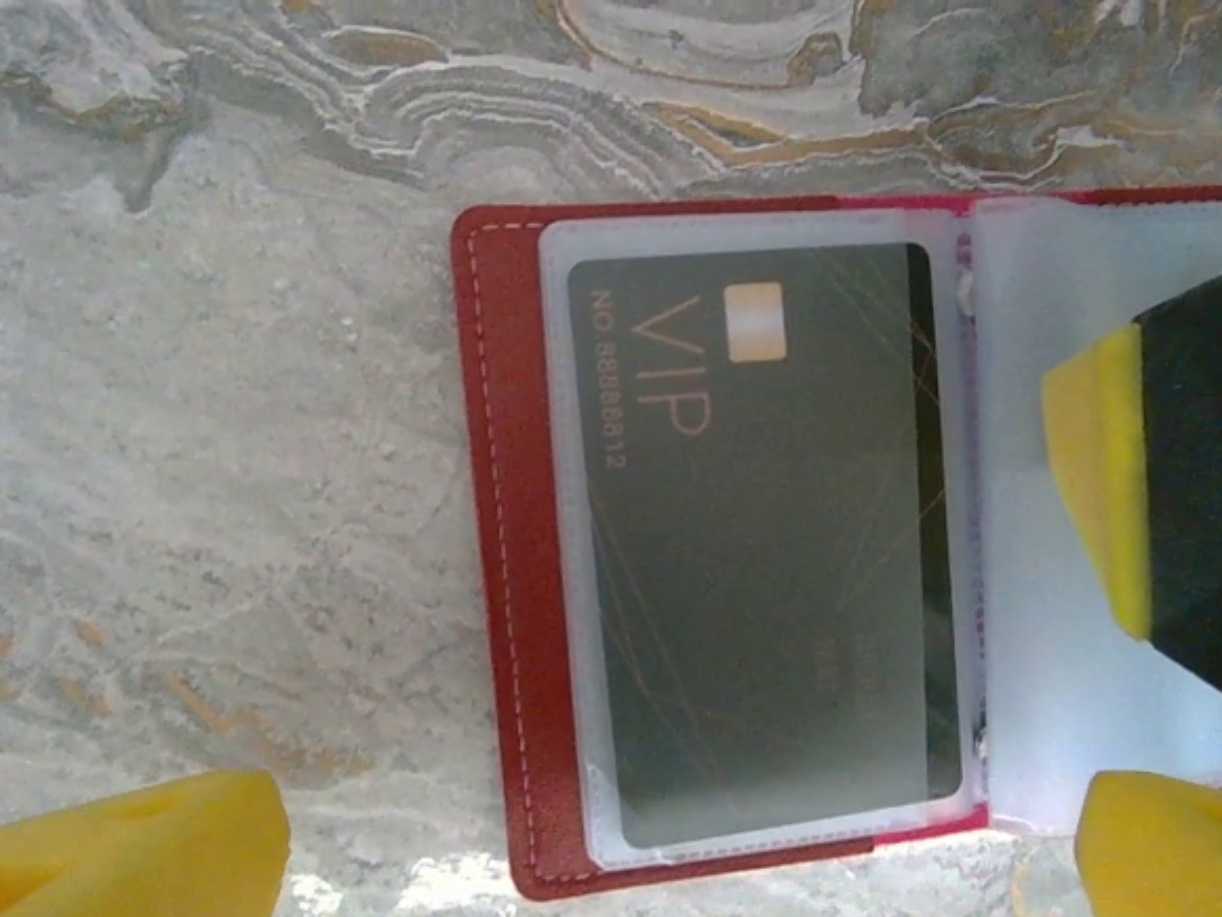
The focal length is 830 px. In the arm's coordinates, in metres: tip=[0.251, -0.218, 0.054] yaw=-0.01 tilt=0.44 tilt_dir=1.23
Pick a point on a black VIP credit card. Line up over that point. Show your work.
Black VIP credit card: pixel (765, 549)
Going straight down, the gripper lands at: (650, 738)
Error right in the picture ≈ 0.017 m
Error up in the picture ≈ 0.028 m
Picture right, in the arm's axes = (cos(yaw), sin(yaw)) = (cos(-0.01), sin(-0.01)) = (1.000, -0.010)
Picture up, in the arm's axes = (-sin(yaw), cos(yaw)) = (0.010, 1.000)
Move = error right * picture right + error up * picture up = 0.017 * (1.000, -0.010) + 0.028 * (0.010, 1.000) = (0.017, 0.028) m
Goal = tip + move = (0.251, -0.218) + (0.017, 0.028) = (0.268, -0.190) m
Distance to move = sqrt(0.017^2 + 0.028^2) = 0.033 m
Lined up to begin with (within 0.02 m)? 0.033 >= 0.02, so no
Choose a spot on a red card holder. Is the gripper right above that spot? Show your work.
Red card holder: pixel (502, 633)
Going straight down, the gripper lands at: (650, 738)
Error right in the picture ≈ -0.022 m
Error up in the picture ≈ 0.016 m
Picture right, in the arm's axes = (cos(yaw), sin(yaw)) = (cos(-0.01), sin(-0.01)) = (1.000, -0.010)
Picture up, in the arm's axes = (-sin(yaw), cos(yaw)) = (0.010, 1.000)
Move = error right * picture right + error up * picture up = -0.022 * (1.000, -0.010) + 0.016 * (0.010, 1.000) = (-0.022, 0.016) m
Goal = tip + move = (0.251, -0.218) + (-0.022, 0.016) = (0.229, -0.202) m
Distance to move = sqrt((-0.022)^2 + 0.016^2) = 0.027 m
Lined up (within 0.02 m)? 0.027 >= 0.02, so no
